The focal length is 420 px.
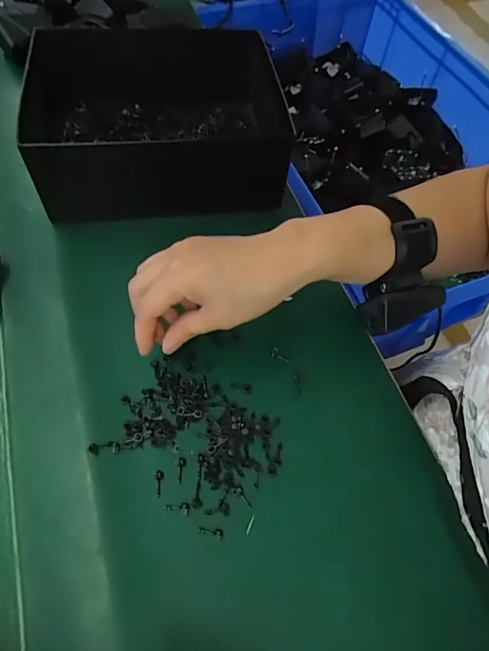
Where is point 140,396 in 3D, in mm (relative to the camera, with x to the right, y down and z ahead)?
(-81, 55, 331)

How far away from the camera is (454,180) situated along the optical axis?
1.117 feet

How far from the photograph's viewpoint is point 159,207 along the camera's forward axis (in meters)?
0.417

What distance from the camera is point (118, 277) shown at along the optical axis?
1.275 feet

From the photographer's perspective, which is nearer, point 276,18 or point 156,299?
point 156,299

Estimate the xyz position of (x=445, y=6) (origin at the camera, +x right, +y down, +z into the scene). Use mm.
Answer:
(829, -1319, 1752)

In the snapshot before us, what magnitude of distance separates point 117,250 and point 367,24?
0.701 meters

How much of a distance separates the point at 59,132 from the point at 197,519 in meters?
0.365

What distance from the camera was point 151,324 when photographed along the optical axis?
0.982 ft

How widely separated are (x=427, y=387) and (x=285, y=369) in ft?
0.385

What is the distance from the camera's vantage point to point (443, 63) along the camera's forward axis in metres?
0.668

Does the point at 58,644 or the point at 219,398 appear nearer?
the point at 58,644

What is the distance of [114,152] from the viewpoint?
0.353 meters

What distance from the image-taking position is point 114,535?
28.3 centimetres

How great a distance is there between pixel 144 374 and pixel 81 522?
11.2 cm

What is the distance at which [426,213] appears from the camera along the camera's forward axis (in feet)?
1.175

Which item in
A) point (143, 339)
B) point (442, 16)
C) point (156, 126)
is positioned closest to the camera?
point (143, 339)

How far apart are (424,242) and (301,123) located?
0.496m

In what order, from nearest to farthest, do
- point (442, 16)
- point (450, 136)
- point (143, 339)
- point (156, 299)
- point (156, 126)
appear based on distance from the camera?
point (156, 299)
point (143, 339)
point (156, 126)
point (450, 136)
point (442, 16)

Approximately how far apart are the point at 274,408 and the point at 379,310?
0.362ft

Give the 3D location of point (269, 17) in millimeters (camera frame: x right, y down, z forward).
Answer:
(42, -516, 711)

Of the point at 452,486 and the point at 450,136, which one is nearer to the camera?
the point at 452,486

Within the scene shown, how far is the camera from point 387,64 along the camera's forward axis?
779 mm
